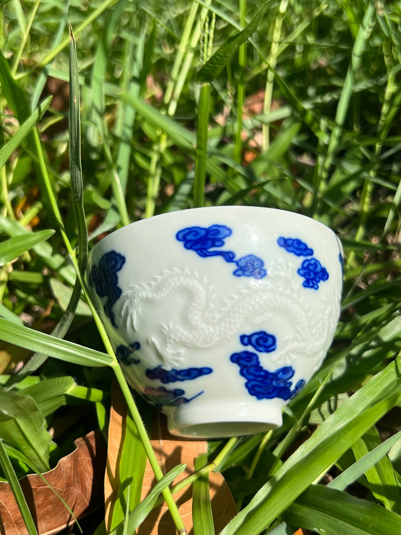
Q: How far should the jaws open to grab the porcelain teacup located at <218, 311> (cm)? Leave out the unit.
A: 7.0
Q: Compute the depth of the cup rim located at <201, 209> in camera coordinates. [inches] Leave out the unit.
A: 8.0
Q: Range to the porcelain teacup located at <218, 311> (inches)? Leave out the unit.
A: 7.9
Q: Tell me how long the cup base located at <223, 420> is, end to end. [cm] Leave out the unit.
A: 3.5
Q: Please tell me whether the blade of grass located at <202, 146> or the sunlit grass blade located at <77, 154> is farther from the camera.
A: blade of grass
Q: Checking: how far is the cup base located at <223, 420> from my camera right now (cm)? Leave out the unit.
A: 21.4
